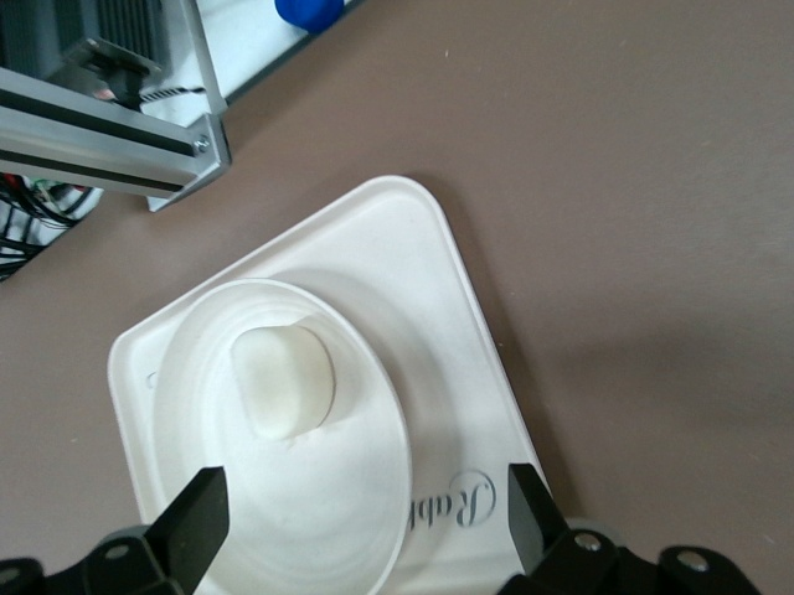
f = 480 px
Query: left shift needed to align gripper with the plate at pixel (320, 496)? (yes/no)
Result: yes
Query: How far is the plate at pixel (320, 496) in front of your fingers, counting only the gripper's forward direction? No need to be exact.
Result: 119 mm
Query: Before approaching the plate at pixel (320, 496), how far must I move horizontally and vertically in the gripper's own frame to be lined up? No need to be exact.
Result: left: 36 mm / down: 74 mm
